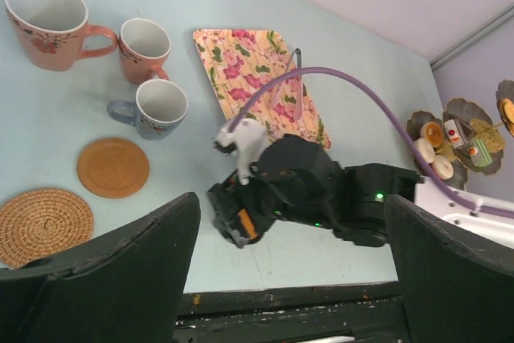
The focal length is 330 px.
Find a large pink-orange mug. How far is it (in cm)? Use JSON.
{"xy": [46, 8], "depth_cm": 42.2}
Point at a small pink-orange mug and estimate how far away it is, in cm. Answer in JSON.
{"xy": [144, 38], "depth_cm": 48.3}
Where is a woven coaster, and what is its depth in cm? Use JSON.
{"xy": [41, 224], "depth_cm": 38.7}
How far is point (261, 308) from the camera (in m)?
0.502
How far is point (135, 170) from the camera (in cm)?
46.7
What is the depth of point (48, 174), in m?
0.412
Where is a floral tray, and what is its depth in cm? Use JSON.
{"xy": [244, 55], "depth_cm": 66.2}
